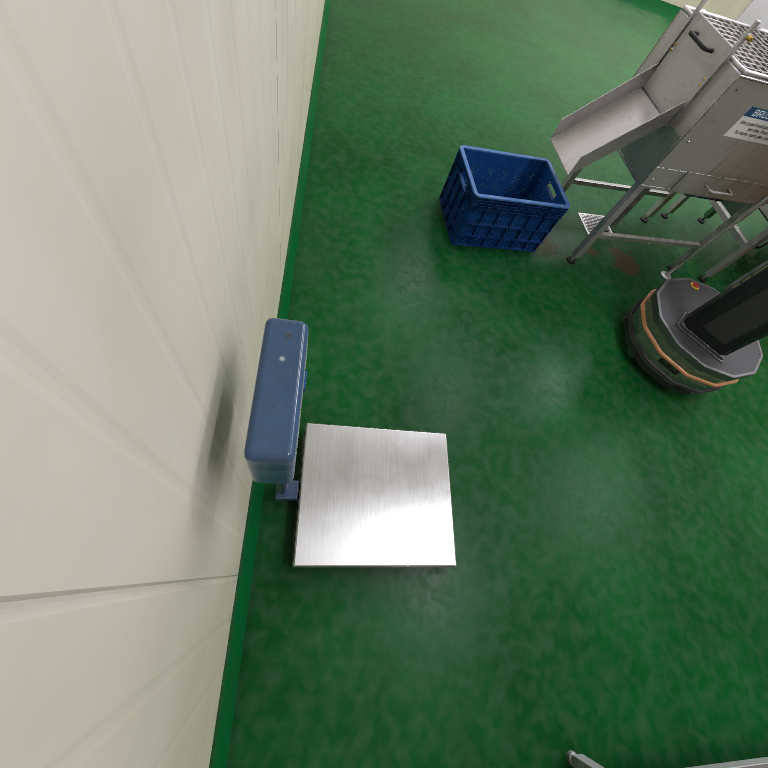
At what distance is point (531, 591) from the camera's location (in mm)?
1308

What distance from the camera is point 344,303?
5.444ft

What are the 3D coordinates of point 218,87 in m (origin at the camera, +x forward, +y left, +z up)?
(0.428, 0.187, 0.336)

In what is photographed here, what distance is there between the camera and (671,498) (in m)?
1.61

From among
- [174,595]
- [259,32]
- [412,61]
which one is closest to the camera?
[174,595]

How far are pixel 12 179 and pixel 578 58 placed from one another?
15.731ft

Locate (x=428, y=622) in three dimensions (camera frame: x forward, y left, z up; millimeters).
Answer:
(1195, -141, -754)

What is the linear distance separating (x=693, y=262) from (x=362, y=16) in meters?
2.97

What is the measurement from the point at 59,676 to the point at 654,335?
7.067 feet

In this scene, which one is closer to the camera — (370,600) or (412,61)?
(370,600)

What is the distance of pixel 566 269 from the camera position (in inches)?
82.98

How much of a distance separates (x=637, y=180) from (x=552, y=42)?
2875 mm

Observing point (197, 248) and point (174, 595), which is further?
point (174, 595)

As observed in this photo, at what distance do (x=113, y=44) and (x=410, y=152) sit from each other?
2.37 m

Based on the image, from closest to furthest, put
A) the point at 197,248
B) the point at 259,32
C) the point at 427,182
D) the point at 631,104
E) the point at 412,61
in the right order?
1. the point at 197,248
2. the point at 259,32
3. the point at 631,104
4. the point at 427,182
5. the point at 412,61

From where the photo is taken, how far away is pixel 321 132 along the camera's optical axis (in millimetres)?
2141

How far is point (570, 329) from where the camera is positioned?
1909mm

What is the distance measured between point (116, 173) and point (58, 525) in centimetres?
21.4

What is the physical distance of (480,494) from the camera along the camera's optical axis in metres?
1.42

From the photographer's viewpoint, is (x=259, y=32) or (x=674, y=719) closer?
(x=259, y=32)

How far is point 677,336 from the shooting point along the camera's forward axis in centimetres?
167.9

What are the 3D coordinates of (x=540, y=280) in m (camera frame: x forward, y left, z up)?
(2.018, -0.836, 0.553)

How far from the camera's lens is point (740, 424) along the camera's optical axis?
6.204 ft
